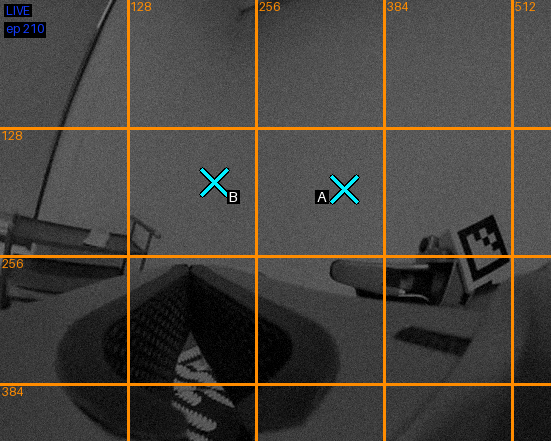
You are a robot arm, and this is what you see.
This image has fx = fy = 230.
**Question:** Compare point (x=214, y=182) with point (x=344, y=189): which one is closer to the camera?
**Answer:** Point (x=344, y=189)

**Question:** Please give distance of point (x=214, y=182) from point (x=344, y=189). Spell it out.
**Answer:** Ninety centimetres

